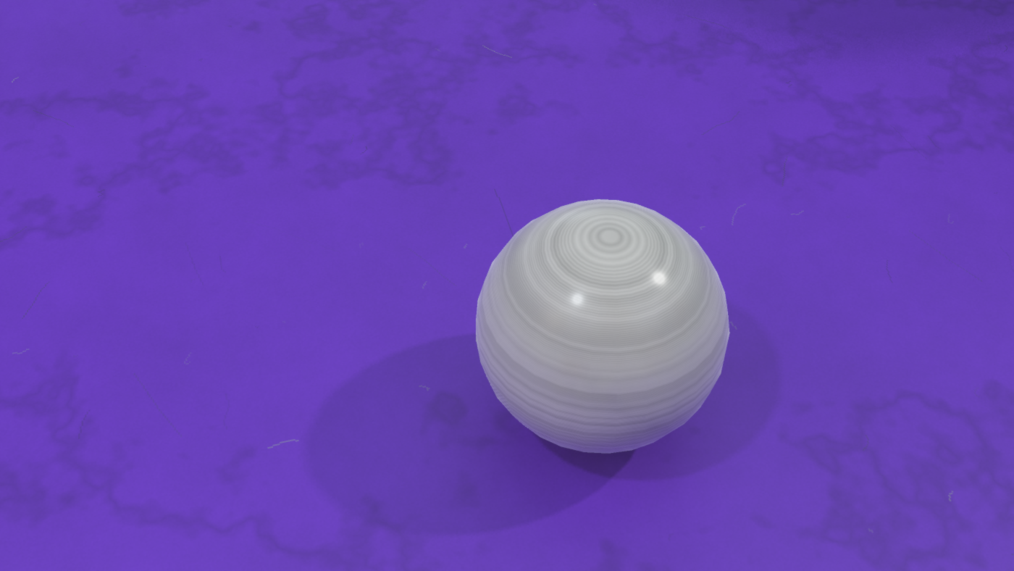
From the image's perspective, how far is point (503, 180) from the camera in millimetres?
413

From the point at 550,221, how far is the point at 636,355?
43mm

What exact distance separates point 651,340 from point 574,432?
3.2cm

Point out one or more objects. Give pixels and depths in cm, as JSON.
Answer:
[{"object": "ball", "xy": [602, 326], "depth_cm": 29.1}]

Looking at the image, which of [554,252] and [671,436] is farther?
[671,436]

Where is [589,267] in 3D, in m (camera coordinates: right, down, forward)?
(0.020, -0.004, 0.295)

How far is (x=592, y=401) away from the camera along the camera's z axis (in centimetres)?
29.6

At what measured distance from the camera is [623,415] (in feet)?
0.981

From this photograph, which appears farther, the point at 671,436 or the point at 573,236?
the point at 671,436

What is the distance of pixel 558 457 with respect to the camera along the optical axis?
0.336 meters

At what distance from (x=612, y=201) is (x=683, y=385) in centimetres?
5.3

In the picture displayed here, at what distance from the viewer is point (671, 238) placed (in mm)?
306

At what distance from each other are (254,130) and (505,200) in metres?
0.095

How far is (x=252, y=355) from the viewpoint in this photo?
0.360 m

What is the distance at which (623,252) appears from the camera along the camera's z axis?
0.297 meters

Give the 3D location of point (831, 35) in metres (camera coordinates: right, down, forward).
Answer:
(0.125, -0.096, 0.470)

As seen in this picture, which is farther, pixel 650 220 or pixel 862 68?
pixel 862 68

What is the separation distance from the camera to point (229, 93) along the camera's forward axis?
444mm
